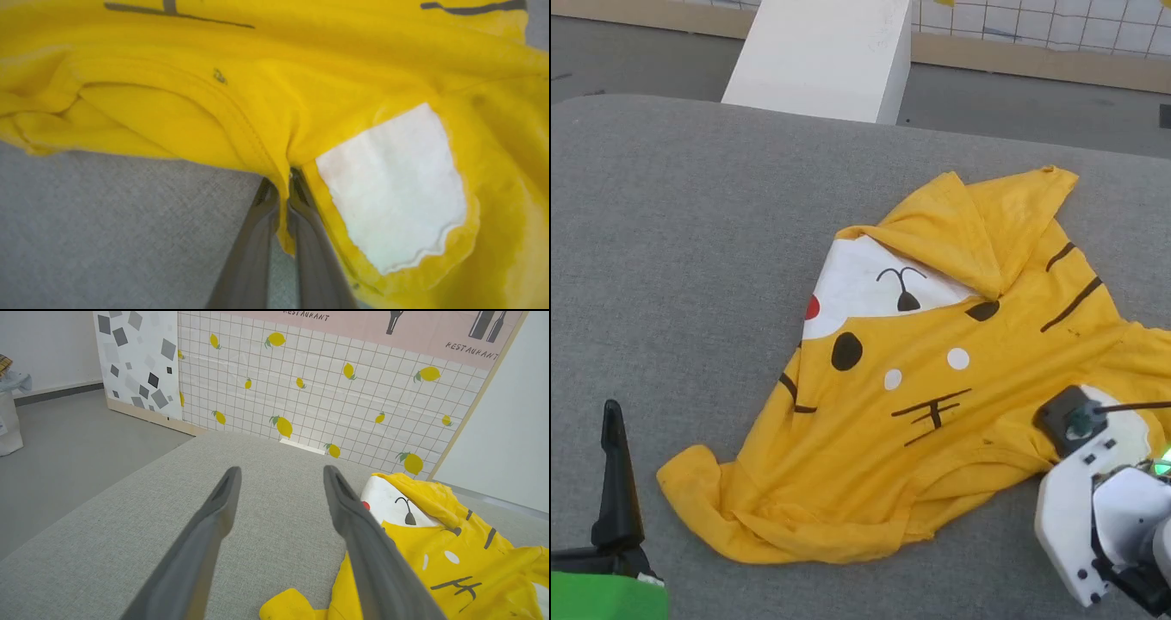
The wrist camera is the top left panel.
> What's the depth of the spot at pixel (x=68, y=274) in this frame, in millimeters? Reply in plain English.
Roughly 79 mm.
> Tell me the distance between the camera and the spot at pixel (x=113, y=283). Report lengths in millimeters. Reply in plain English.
I'd say 81 mm.
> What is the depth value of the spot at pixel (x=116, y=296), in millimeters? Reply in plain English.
The depth is 81 mm.
